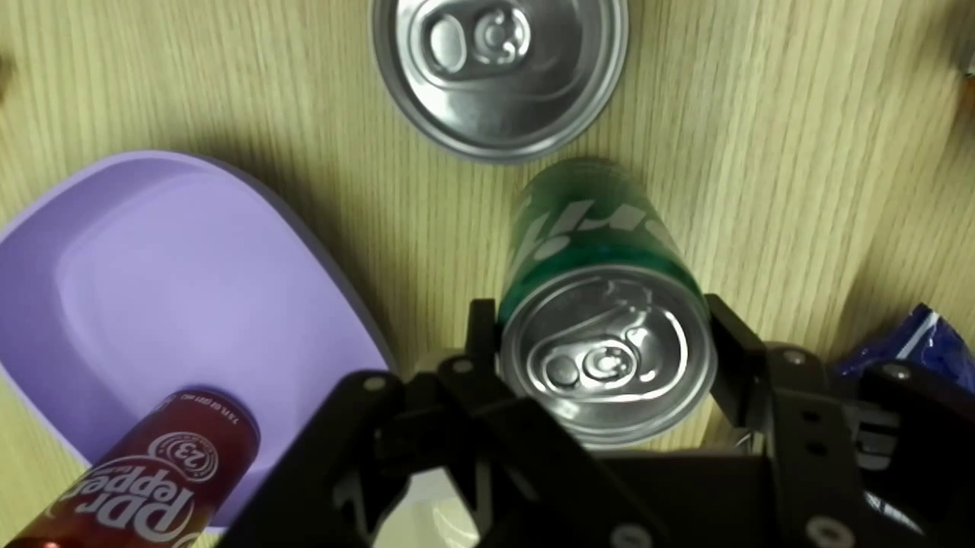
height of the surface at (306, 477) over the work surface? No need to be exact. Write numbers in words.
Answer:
Seven inches.
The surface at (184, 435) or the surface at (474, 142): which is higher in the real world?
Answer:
The surface at (474, 142).
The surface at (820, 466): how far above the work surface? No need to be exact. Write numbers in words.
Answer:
Six inches.
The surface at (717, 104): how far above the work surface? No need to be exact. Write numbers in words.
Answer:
Zero inches.
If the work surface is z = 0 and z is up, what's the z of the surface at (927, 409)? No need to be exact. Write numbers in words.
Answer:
Five inches.
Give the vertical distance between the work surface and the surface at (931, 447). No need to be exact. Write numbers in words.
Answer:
Five inches.
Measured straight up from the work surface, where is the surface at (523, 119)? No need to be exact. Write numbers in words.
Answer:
Four inches.
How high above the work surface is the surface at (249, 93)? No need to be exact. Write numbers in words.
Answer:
Zero inches.
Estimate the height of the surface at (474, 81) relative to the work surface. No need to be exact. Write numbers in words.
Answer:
Four inches.
